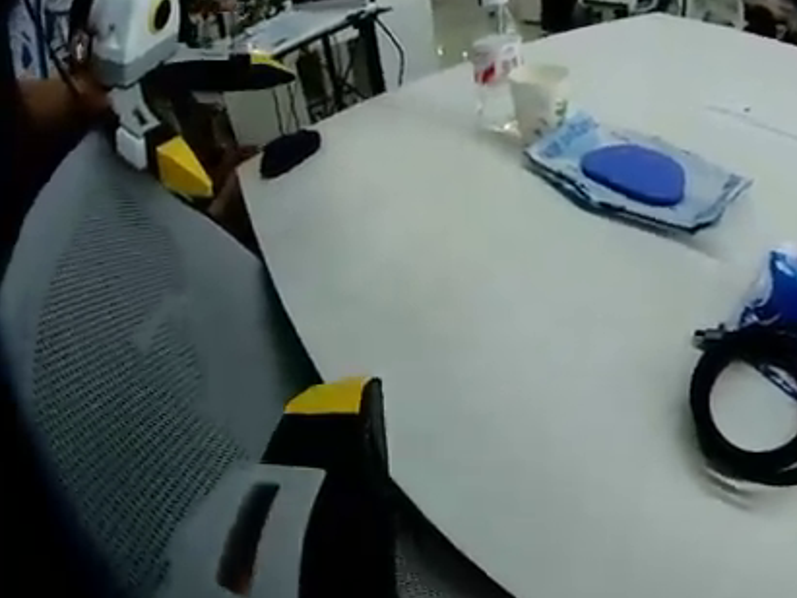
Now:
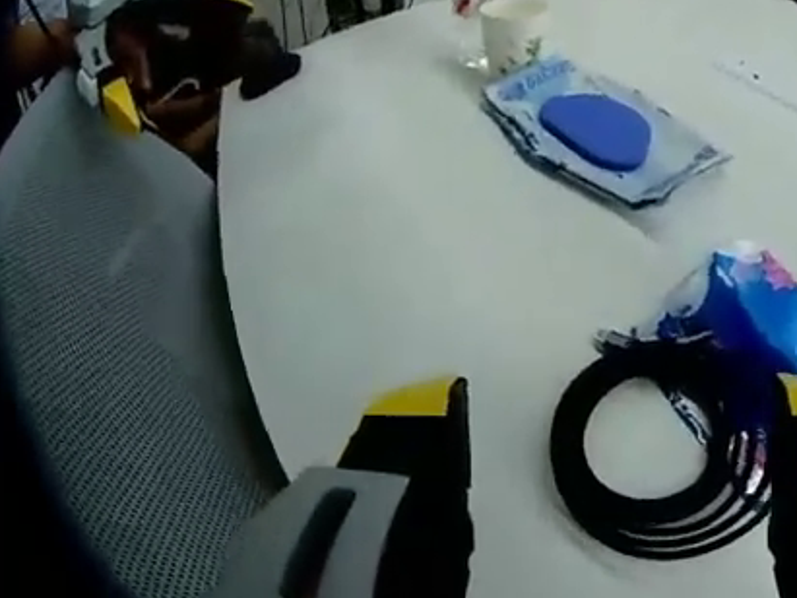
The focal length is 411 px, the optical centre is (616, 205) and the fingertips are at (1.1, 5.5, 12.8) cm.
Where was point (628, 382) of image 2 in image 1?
[731, 365]
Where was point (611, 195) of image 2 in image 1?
[670, 225]
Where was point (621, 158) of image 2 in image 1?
[666, 194]
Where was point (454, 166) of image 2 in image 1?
[519, 220]
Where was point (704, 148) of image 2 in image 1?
[730, 177]
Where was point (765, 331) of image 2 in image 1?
out of view
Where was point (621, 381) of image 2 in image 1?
[726, 365]
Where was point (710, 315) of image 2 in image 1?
[778, 301]
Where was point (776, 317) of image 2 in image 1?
out of view
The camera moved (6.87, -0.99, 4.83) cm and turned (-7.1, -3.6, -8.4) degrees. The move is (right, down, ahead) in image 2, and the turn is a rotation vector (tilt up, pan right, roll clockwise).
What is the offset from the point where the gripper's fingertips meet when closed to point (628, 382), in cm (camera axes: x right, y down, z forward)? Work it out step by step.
In image 1: (731, 365)
Lens distortion: large, but it mostly cancels out here
Corrected for the turn = (731, 365) rotated by (7.1, 3.6, 8.4) degrees = (733, 327)
Parallax in x = 733 - 628 = 105 px
Pixels from centre = 733 - 616 = 117 px
Depth = (focal length * move right - pixels from centre * move ahead) / parallax = (411 * 6.87 - 117 * 4.83) / 105 = (2823.57 - 565.11) / 105 = 2258.46 / 105 = 21.5 cm
Right of the camera: about 0.7 cm
Down from the camera: about 9.9 cm
From the fingertips = (right, down, depth) - fingertips = (0.7, 9.9, 21.5) - (1.1, 5.5, 12.8) = (-0.4, 4.4, 8.7) cm
Would the fingertips close on that exact spot? no
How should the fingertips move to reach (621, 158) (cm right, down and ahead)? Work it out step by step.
In image 1: (666, 194)
Lens distortion: small
Corrected for the turn = (666, 194) rotated by (7.1, 3.6, 8.4) degrees = (698, 152)
Parallax in x = 698 - 621 = 77 px
Pixels from centre = 698 - 616 = 82 px
Depth = (focal length * move right - pixels from centre * move ahead) / parallax = (411 * 6.87 - 82 * 4.83) / 77 = (2823.57 - 396.06) / 77 = 2427.51 / 77 = 31.5 cm
Right of the camera = (x - centre x) * depth / focal length = (621 - 616) * 31.5 / 411 = 0.4 cm
Down from the camera = (y - centre y) * depth / focal length = (158 - 205) * 31.5 / 411 = -3.6 cm
From the fingertips = (right, down, depth) - fingertips = (0.4, -3.6, 31.5) - (1.1, 5.5, 12.8) = (-0.7, -9.1, 18.7) cm
Would the fingertips close on that exact spot? no
